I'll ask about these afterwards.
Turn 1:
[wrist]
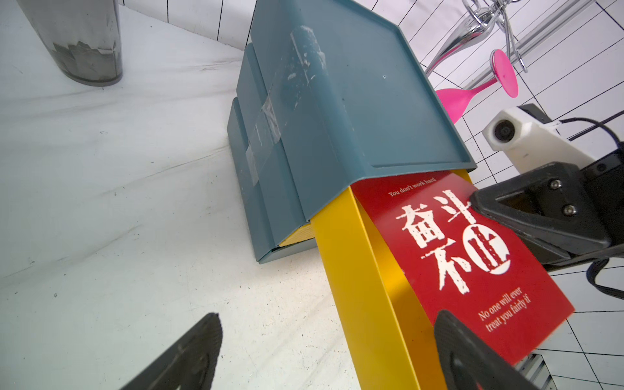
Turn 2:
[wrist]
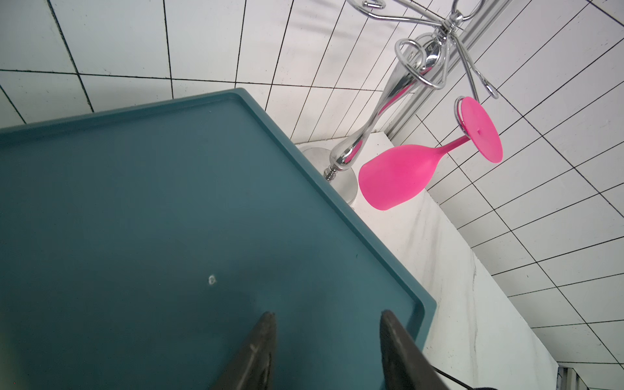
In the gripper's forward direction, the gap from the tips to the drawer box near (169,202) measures 3.7 cm.
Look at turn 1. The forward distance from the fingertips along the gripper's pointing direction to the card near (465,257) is 5.3 cm.
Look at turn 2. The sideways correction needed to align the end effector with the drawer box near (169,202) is 7.9 cm to the left.
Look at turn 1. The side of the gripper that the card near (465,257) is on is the right.
